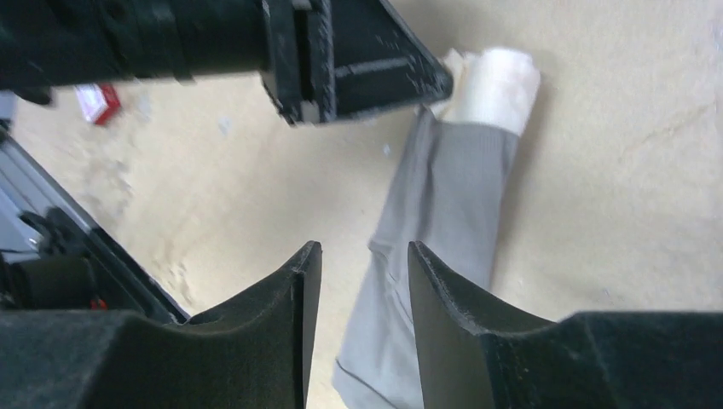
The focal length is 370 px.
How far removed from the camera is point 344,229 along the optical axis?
0.883 feet

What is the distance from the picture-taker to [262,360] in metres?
0.065

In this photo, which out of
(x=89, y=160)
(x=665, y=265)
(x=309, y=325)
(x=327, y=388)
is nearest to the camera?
(x=309, y=325)

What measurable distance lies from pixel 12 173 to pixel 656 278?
68.3cm

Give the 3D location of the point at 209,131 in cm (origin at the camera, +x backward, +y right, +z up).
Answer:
(-32.1, -13.9, 6.9)

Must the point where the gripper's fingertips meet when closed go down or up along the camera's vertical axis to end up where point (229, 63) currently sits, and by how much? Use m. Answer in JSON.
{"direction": "up", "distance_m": 0.078}

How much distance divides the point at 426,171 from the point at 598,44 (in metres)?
0.111

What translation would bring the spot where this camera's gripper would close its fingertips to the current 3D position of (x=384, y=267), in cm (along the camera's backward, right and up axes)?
(-10.6, 1.2, -2.4)

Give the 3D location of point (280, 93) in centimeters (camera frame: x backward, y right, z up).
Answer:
(-15.0, -3.6, 4.8)

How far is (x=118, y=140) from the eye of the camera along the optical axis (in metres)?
0.379

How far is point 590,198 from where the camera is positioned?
0.199 metres

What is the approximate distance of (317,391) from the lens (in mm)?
292

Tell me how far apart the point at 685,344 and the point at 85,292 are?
48.0cm

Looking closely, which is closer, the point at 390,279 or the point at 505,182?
the point at 505,182

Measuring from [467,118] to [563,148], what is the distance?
5.6 centimetres

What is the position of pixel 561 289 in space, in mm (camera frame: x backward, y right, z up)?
(-210, 110, -45)

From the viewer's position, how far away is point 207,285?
33.7cm

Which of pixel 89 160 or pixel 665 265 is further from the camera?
pixel 89 160

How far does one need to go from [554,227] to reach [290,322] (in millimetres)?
173

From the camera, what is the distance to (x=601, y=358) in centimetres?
3.2

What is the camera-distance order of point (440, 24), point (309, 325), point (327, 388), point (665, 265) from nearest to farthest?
point (309, 325) < point (665, 265) < point (440, 24) < point (327, 388)

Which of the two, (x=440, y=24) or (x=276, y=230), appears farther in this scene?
(x=276, y=230)

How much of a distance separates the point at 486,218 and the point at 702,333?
7.04 inches

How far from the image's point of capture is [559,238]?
208mm

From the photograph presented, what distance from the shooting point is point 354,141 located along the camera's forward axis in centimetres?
26.0

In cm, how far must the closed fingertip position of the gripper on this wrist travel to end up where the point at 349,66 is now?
8.7

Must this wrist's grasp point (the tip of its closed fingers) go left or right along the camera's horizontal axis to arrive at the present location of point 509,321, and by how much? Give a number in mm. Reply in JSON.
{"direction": "right", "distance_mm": 28}
